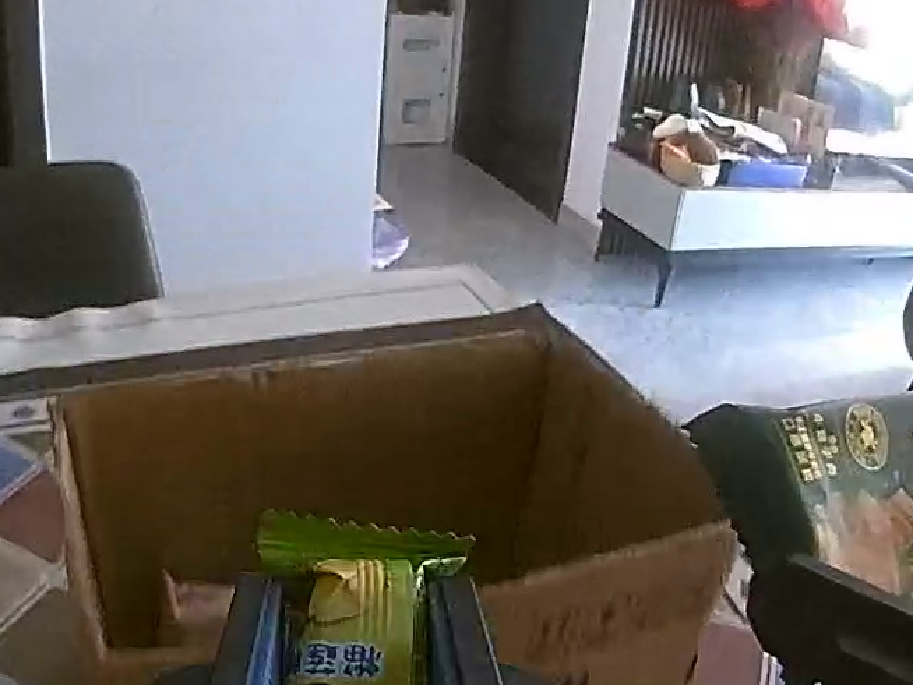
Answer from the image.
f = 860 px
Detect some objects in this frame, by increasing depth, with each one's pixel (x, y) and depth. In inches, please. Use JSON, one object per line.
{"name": "cardboard box", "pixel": [807, 122], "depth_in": 96.0}
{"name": "white drawer unit", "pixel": [418, 76], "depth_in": 141.6}

